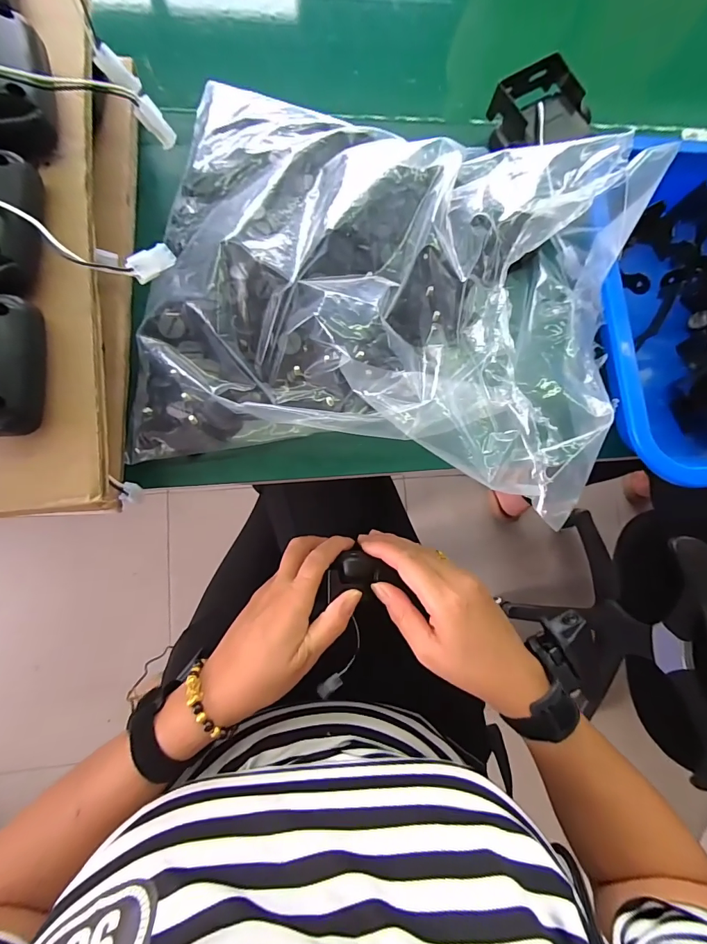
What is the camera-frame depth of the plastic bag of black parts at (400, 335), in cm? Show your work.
Opposite edges: (137, 331), (613, 406)
True size parallel to the image plane ≈ 31.6 cm
Size in the image = √((613 − 137)² + (406 − 331)²) = 482 px
Focal length ≈ 400 px
Distance = focal length × true size / size in the image = 400 × 31.6 / 482 = 26.2 cm
